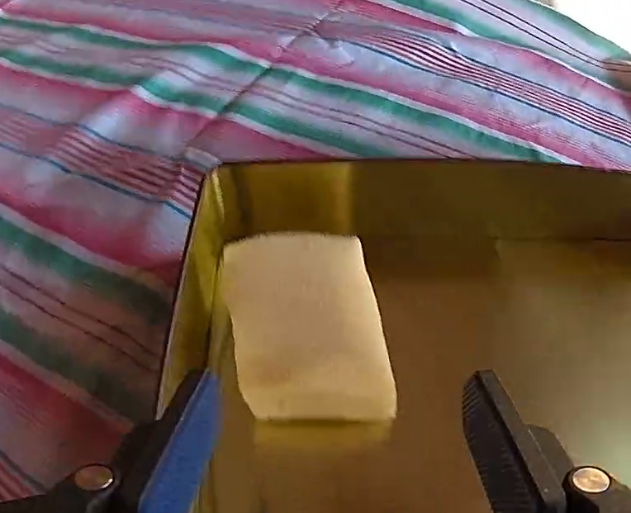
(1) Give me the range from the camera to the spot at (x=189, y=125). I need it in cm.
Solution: ~29.3 cm
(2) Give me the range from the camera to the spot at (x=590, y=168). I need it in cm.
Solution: ~20.8 cm
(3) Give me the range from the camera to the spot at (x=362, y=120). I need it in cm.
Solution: ~29.9 cm
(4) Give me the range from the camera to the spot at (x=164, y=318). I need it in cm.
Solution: ~21.9 cm
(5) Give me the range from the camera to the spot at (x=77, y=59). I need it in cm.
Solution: ~33.9 cm
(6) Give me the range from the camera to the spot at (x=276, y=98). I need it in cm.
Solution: ~30.8 cm
